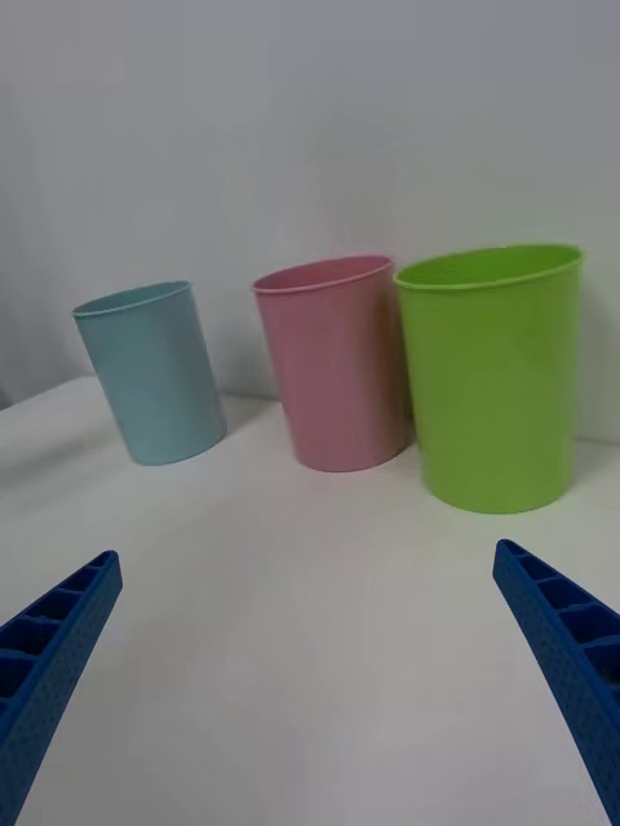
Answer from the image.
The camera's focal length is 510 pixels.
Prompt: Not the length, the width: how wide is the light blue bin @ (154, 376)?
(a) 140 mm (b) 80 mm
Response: a

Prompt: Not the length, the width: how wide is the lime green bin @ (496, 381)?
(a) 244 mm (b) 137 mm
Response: b

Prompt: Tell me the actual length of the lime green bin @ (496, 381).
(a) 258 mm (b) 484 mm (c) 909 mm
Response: a

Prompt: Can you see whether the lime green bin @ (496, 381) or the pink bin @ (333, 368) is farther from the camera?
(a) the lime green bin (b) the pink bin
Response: b

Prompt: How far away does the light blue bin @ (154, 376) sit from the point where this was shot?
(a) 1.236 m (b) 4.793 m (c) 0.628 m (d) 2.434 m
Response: c

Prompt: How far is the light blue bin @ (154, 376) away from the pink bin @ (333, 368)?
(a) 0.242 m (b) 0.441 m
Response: a

